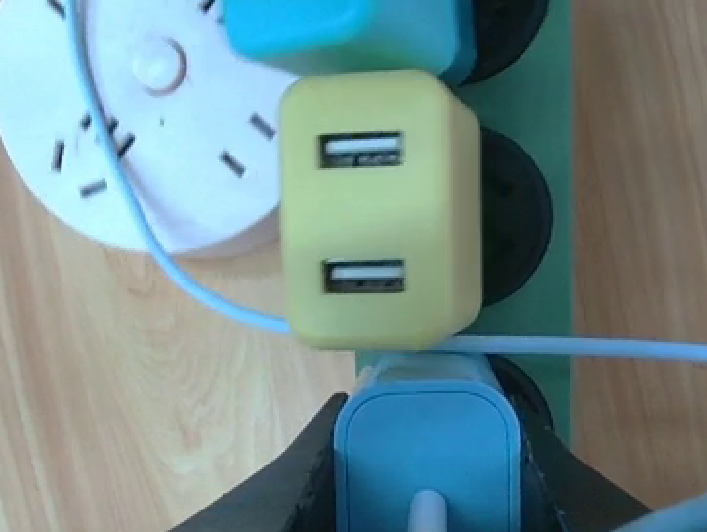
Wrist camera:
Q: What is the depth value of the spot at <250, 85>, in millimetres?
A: Around 205 mm.
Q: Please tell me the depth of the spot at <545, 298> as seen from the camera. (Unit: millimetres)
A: Close to 145 mm.
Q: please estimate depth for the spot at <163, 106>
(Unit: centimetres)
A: Maybe 21.1 cm.
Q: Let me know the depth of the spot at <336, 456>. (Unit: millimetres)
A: Roughly 111 mm.
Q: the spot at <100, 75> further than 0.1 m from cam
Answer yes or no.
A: yes
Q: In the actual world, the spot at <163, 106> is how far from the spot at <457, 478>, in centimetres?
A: Roughly 14.3 cm.
